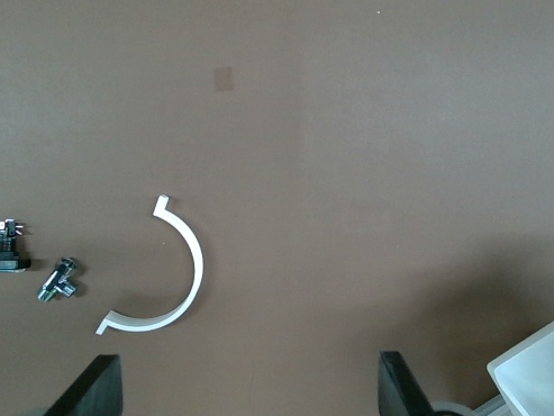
the spot at pixel x=32, y=48 depth value - 0.529 m
the spot at pixel x=534, y=289 distance from lens - 0.592 m
measured depth of the spot at pixel x=237, y=143 - 0.553 m
depth to the spot at pixel x=399, y=174 - 0.566 m
